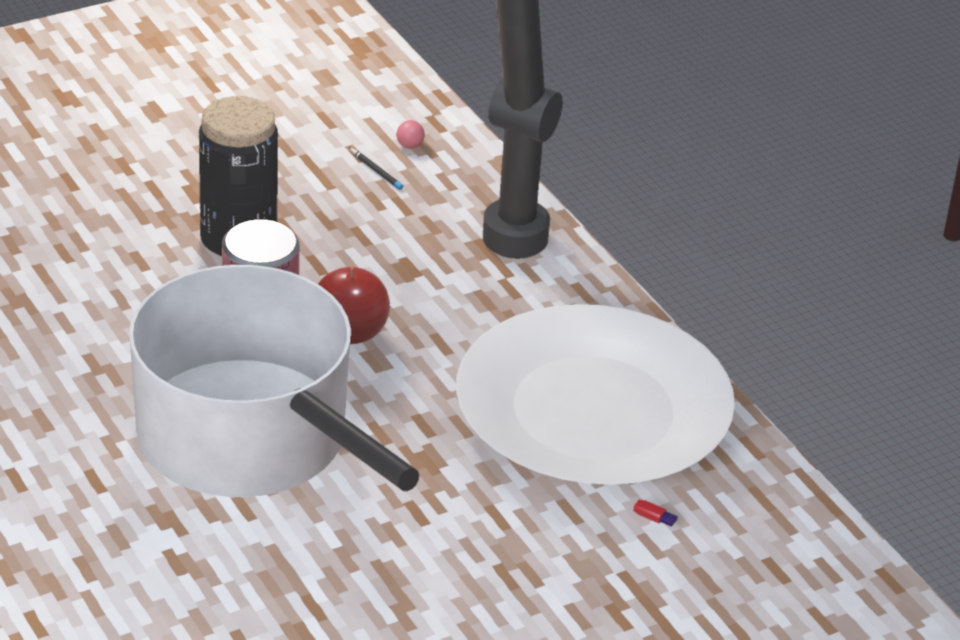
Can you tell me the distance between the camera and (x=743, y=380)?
3743mm

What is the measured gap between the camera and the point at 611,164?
4150mm

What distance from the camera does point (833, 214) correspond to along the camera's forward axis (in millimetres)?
4076

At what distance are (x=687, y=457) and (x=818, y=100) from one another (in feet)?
6.62

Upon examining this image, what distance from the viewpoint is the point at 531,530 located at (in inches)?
92.47

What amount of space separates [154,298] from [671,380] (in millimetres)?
504

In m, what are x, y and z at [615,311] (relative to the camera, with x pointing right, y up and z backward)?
(0.134, 0.008, -2.568)

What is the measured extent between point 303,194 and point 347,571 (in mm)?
567

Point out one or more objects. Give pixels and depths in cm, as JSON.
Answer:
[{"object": "pot", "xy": [243, 359], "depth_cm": 250.7}, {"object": "jar", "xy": [236, 167], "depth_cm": 256.1}]

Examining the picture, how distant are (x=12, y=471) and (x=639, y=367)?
0.61m

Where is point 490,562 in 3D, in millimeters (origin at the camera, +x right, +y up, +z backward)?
(9, -215, -2313)

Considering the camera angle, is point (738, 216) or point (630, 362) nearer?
point (630, 362)

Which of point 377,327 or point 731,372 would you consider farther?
point 731,372

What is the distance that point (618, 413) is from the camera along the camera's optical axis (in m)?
2.48

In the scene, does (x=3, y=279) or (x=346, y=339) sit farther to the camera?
(x=3, y=279)

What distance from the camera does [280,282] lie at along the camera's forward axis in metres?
2.45

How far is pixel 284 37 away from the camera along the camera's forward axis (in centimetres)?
296.9

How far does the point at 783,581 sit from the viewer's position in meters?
2.31
